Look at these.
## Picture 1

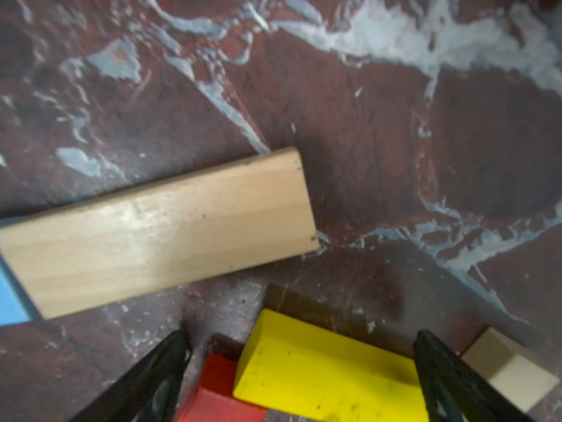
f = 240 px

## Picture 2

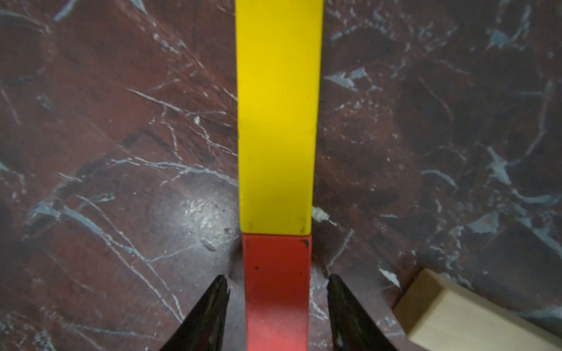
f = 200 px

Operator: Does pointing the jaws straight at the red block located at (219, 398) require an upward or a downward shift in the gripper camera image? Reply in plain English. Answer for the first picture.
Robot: Move down in the image.
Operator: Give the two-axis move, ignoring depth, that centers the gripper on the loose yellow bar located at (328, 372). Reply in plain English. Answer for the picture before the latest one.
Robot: 0.011 m right and 0.005 m down to line up with the loose yellow bar located at (328, 372).
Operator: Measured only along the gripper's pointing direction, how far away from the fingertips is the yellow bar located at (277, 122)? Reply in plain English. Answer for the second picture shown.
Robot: 0.011 m ahead.
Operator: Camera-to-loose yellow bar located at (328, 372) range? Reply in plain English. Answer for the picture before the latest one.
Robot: Roughly 0.090 m.
